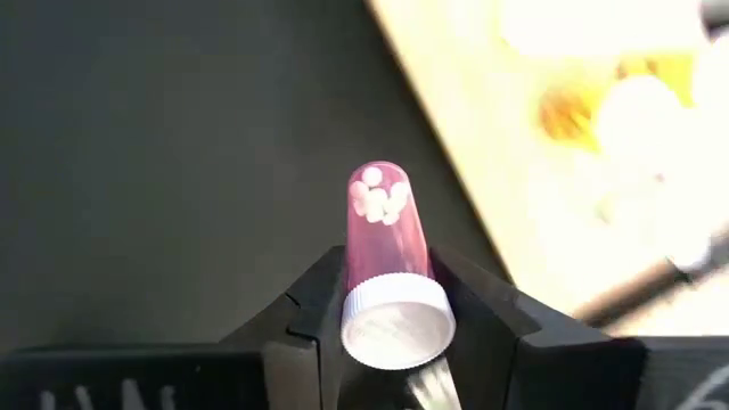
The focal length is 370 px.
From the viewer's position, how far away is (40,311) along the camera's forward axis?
1.027 feet

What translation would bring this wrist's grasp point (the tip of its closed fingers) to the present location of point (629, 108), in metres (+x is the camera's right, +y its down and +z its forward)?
(0.136, -0.071, 0.093)

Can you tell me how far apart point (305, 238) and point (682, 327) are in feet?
1.324

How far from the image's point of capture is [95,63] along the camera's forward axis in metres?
0.262

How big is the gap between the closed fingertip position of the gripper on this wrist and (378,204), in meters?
0.020

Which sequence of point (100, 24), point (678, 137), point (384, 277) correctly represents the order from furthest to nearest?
point (100, 24)
point (678, 137)
point (384, 277)

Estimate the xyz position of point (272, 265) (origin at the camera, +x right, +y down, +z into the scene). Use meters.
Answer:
(-0.080, 0.054, 0.324)

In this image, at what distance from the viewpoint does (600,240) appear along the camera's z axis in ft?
0.986

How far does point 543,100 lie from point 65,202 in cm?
37.0

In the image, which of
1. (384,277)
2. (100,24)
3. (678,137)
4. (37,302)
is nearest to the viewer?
(384,277)

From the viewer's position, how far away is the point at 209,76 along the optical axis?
0.273 metres

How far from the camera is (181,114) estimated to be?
0.279m

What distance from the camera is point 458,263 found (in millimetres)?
92

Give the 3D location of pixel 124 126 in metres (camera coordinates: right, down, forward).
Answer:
(-0.180, -0.059, 0.277)

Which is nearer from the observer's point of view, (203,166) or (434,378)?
(203,166)

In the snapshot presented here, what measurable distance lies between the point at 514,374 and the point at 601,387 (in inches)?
0.79

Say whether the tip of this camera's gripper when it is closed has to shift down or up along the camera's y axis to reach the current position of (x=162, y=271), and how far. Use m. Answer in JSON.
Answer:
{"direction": "down", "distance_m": 0.039}

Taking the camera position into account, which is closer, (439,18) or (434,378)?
(439,18)

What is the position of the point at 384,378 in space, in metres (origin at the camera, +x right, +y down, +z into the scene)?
(0.021, 0.172, 0.364)

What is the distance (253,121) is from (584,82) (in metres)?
0.244

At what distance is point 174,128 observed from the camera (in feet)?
0.922

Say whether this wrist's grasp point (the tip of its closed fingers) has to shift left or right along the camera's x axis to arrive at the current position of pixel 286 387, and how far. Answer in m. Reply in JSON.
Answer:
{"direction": "left", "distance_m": 0.020}

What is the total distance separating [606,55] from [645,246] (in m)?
0.164

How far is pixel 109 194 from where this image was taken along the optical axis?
0.952 ft

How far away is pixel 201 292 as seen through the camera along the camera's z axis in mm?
324

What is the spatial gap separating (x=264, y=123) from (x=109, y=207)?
0.142m
